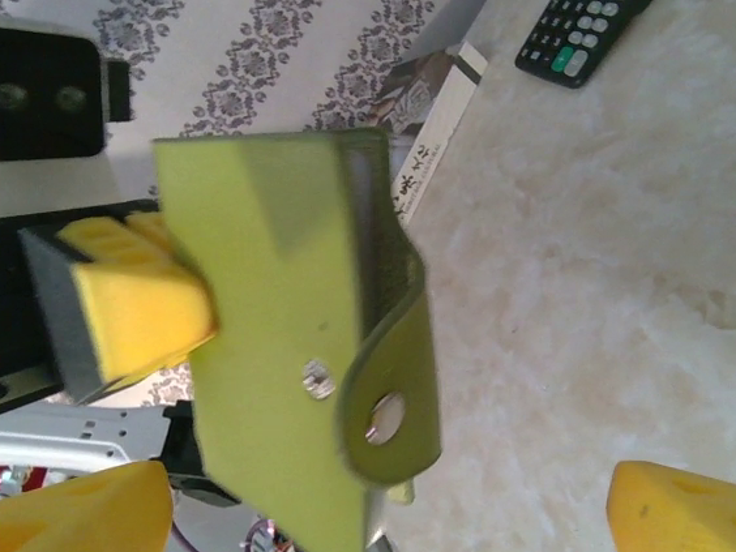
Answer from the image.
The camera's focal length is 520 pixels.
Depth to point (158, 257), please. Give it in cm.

15.2 cm.

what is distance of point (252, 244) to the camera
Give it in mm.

122 mm.

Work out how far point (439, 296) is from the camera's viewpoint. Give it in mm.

488 mm.

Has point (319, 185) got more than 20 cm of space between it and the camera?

No.

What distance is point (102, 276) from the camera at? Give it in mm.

140 mm.

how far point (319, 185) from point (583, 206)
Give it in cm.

34.2 cm.

